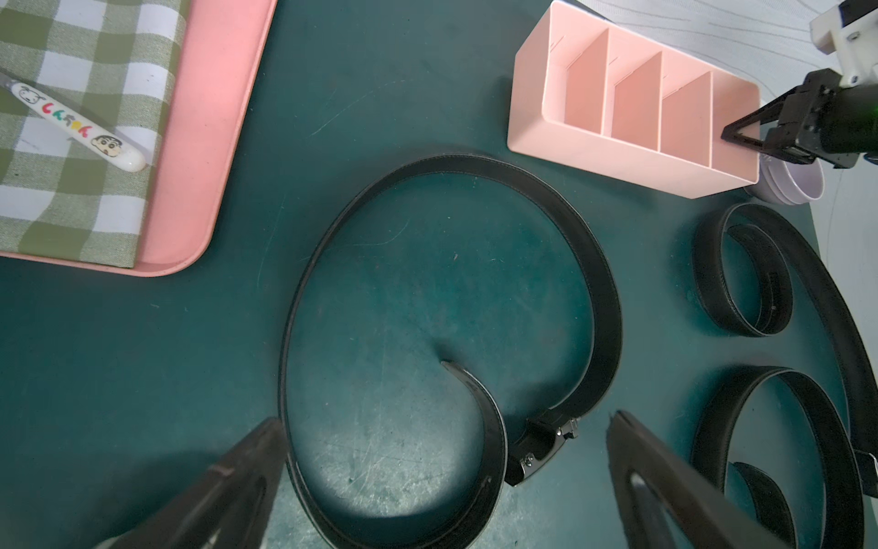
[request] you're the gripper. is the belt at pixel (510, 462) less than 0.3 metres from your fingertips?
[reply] yes
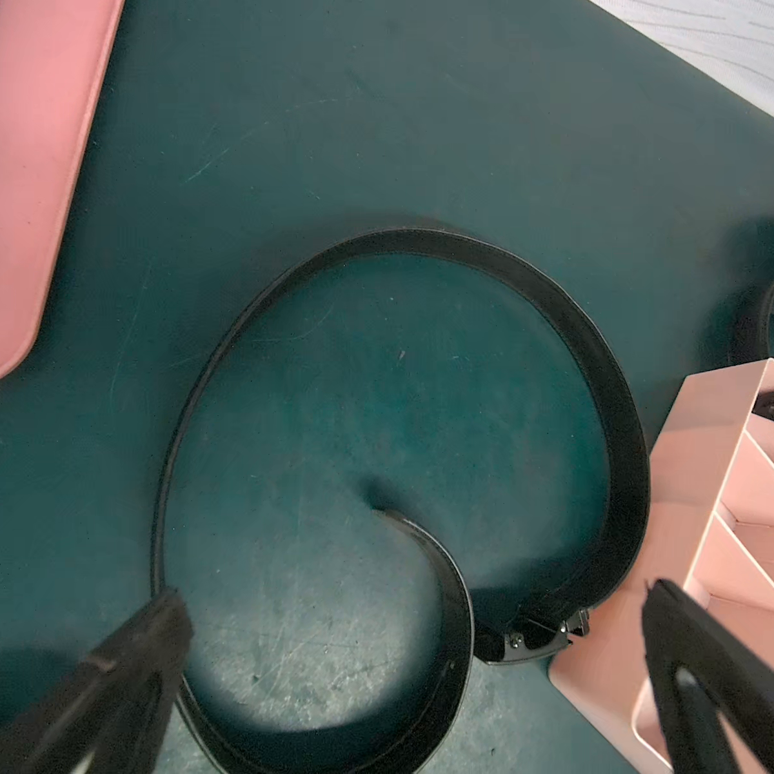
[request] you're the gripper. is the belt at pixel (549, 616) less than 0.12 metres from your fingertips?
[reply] no
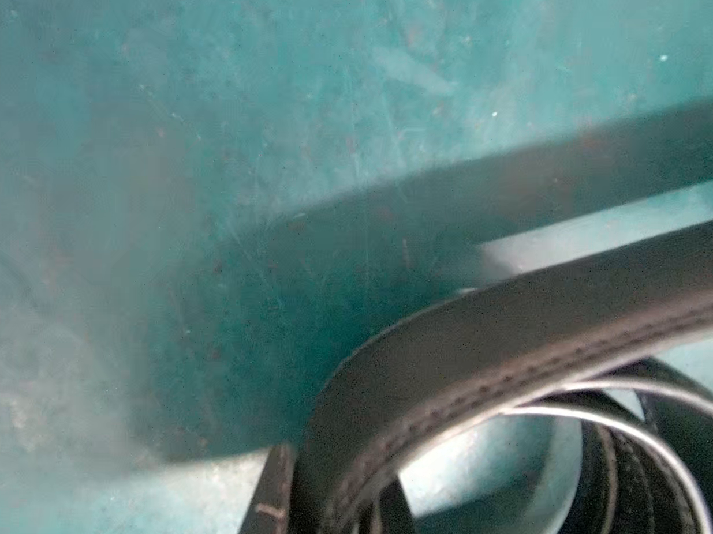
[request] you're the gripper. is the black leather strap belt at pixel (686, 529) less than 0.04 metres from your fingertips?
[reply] no
